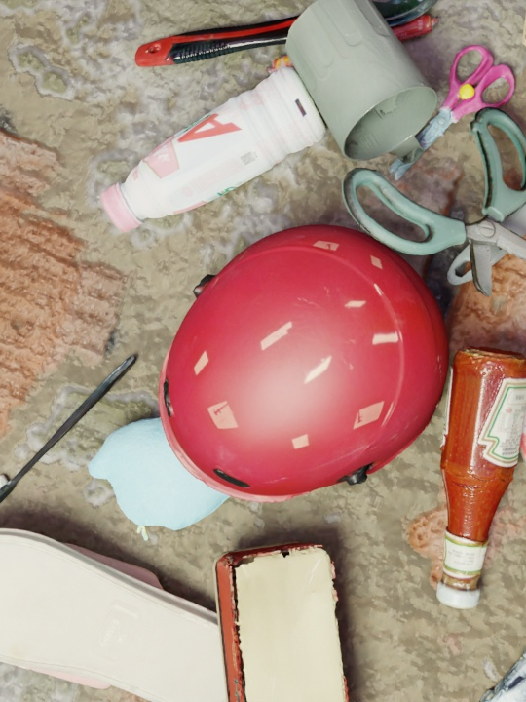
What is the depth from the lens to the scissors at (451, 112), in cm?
76.3
